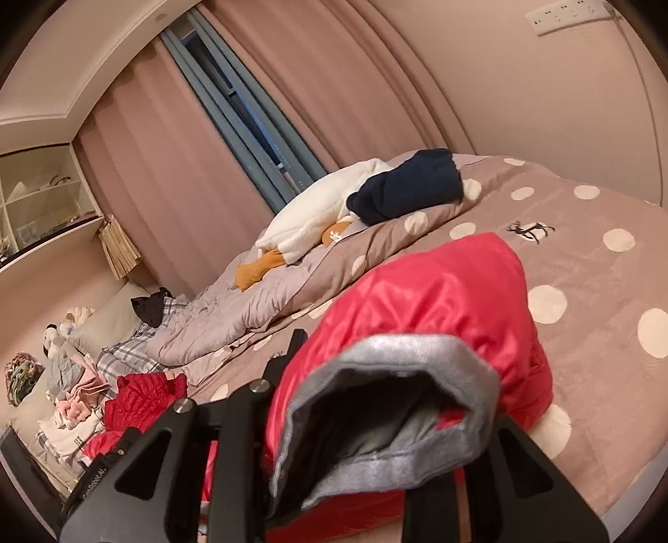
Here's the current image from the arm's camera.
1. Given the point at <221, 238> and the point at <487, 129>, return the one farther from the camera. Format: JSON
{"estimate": "point at <221, 238>"}
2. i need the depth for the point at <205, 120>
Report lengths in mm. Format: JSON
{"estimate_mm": 1124}
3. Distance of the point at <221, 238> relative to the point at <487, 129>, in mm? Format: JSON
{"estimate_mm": 1629}
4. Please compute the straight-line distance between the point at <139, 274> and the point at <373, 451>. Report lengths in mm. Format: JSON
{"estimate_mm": 1949}
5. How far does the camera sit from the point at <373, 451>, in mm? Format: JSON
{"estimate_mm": 54}
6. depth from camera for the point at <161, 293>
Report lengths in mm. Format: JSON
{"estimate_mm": 1273}
